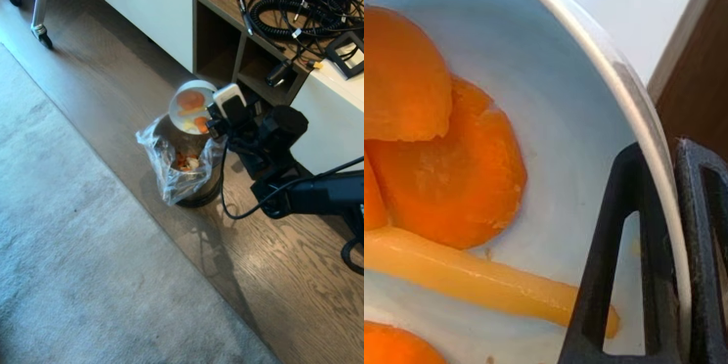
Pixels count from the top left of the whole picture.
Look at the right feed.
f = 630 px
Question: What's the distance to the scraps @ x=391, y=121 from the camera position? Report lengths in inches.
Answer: 5.2 in

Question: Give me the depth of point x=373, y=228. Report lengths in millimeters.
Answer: 153 mm

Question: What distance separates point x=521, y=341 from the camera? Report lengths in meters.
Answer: 0.170 m

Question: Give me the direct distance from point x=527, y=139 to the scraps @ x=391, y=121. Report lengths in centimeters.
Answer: 3.4 cm

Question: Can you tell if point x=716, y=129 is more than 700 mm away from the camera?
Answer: No

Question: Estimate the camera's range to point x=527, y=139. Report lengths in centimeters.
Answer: 15.2 cm

